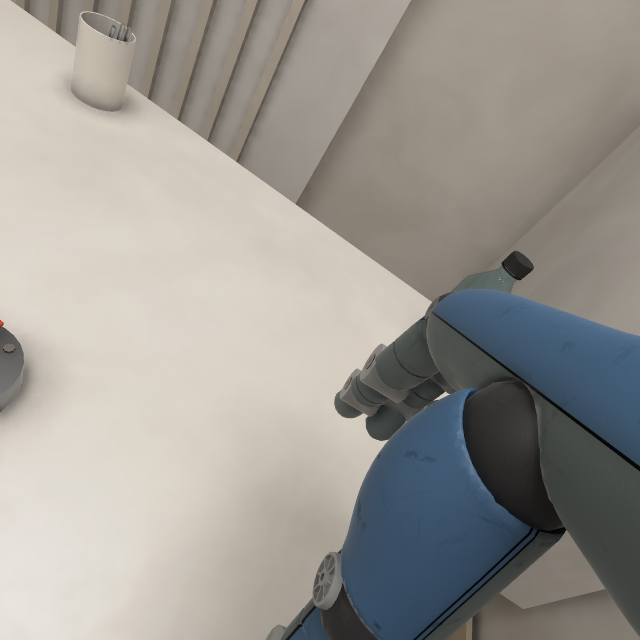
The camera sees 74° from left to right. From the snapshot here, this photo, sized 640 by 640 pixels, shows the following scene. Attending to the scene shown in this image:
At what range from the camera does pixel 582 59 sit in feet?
4.33

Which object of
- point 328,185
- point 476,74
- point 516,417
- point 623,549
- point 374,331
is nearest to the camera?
point 623,549

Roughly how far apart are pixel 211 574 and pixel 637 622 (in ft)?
1.12

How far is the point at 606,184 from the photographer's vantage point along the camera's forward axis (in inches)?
47.79

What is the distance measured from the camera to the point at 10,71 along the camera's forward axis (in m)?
0.62

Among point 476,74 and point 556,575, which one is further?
point 476,74

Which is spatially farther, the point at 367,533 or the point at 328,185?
the point at 328,185

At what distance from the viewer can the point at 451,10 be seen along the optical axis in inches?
53.36

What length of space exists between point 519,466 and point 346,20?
1.58 meters

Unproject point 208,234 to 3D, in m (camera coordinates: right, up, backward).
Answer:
(-0.162, 0.124, -0.613)

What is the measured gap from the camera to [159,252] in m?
0.54

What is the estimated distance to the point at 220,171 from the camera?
29.09 inches

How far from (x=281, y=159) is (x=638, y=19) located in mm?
1188

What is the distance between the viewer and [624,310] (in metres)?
0.83

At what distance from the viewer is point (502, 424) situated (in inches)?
4.10

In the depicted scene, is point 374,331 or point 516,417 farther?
point 374,331

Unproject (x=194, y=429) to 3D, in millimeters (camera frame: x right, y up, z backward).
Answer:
(-123, -107, -413)

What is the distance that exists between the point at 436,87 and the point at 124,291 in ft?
4.67

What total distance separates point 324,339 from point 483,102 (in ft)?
4.26

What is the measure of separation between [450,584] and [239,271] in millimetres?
526

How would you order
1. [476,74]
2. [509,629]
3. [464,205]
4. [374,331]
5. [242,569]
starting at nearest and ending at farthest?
[242,569] → [374,331] → [509,629] → [476,74] → [464,205]

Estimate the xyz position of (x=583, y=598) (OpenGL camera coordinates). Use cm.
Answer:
(61.2, -64.7, -98.0)

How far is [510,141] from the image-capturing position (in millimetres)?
1503
